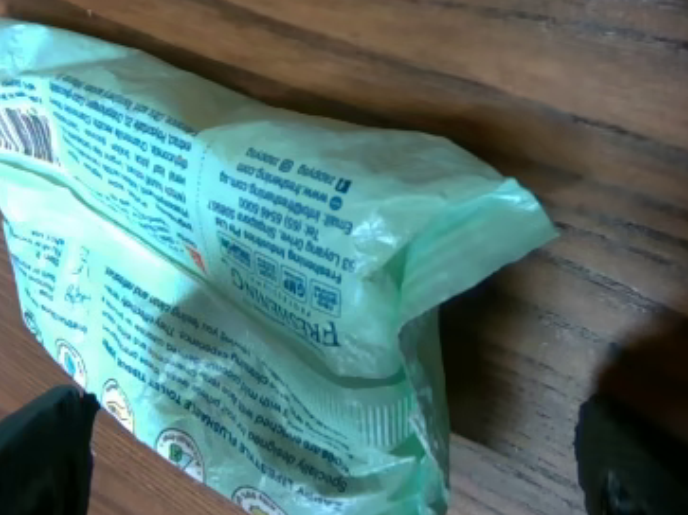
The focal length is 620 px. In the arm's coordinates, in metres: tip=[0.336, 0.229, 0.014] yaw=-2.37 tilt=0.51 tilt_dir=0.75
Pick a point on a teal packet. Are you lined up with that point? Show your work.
Teal packet: pixel (249, 237)
Going straight down, the gripper lands at: (349, 421)
Gap right in the image ≈ -0.010 m
Gap up in the image ≈ 0.032 m
Image right, in the arm's axes = (cos(yaw), sin(yaw)) = (cos(-2.37), sin(-2.37)) = (-0.717, -0.697)
Image up, in the arm's axes = (-sin(yaw), cos(yaw)) = (0.697, -0.717)
Move = gap right · image right + gap up · image up = -0.010 · (-0.717, -0.697) + 0.032 · (0.697, -0.717) = (0.029, -0.016) m
Target = tip + move = (0.336, 0.229) + (0.029, -0.016) = (0.365, 0.213) m
Distance to move = √(0.029² + (-0.016)²) = 0.033 m
Lined up (within 0.02 m)? 0.033 ≥ 0.02, so no
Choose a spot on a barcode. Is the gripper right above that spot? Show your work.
Barcode: pixel (18, 131)
Going straight down, the gripper lands at: (349, 421)
Gap right in the image ≈ -0.076 m
Gap up in the image ≈ 0.034 m
Image right, in the arm's axes = (cos(yaw), sin(yaw)) = (cos(-2.37), sin(-2.37)) = (-0.717, -0.697)
Image up, in the arm's axes = (-sin(yaw), cos(yaw)) = (0.697, -0.717)
Move = gap right · image right + gap up · image up = -0.076 · (-0.717, -0.697) + 0.034 · (0.697, -0.717) = (0.078, 0.029) m
Target = tip + move = (0.336, 0.229) + (0.078, 0.029) = (0.414, 0.258) m
Distance to move = √(0.078² + 0.029²) = 0.083 m
Lined up (within 0.02 m)? 0.083 ≥ 0.02, so no
